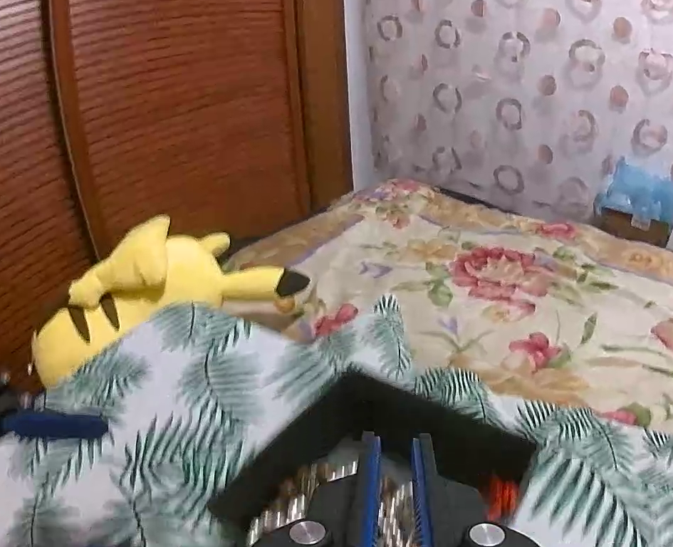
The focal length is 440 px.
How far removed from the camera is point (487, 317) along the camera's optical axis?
0.865 metres

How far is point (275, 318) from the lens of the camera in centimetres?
88.7

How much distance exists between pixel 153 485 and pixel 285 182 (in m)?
1.173

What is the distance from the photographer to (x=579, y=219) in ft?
5.870

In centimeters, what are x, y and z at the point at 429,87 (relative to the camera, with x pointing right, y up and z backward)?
(42.4, 92.6, -198.9)

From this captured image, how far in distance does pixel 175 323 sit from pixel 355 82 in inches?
82.94

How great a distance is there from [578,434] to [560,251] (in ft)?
2.237

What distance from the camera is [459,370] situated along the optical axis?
69.7 cm

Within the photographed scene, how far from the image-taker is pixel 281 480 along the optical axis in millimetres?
233

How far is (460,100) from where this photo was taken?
6.299 ft

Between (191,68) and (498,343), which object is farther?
(191,68)

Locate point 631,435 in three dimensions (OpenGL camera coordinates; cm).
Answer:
(43.5, -23.0, -51.1)

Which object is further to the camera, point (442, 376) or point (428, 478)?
point (442, 376)

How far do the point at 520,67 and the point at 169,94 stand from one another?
1.468m

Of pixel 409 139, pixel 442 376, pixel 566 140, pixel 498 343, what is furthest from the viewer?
pixel 409 139

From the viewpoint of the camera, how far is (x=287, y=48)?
47.53 inches

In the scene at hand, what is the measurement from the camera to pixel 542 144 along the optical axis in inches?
69.44
